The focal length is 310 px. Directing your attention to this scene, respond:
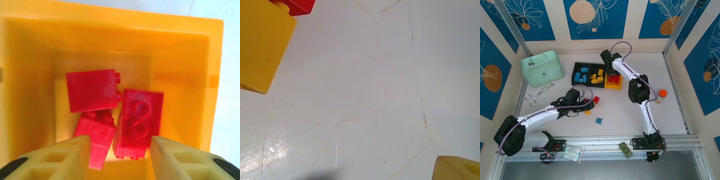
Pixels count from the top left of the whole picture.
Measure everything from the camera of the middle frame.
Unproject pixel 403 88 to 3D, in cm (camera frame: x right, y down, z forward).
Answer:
(3.4, -0.2, 26.0)

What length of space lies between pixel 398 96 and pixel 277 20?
0.145 meters

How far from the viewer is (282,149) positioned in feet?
0.593

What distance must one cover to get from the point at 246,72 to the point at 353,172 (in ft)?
0.419

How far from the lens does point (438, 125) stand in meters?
0.305

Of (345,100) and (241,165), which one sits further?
(345,100)

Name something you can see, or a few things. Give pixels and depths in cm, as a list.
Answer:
- yellow block (243, 37): 12.3 cm

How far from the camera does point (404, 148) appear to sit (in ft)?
0.885

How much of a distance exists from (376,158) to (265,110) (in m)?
0.106

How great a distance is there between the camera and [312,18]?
7.32 inches

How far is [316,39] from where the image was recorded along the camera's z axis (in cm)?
19.0

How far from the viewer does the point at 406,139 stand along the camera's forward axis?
270 millimetres

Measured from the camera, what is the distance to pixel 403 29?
0.254 meters

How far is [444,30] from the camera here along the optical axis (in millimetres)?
299

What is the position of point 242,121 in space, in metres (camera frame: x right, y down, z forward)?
(-0.063, 0.017, 0.160)

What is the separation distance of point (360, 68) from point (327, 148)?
6.0cm

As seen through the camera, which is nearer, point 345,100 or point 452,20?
point 345,100

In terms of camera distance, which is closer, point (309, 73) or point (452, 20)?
point (309, 73)
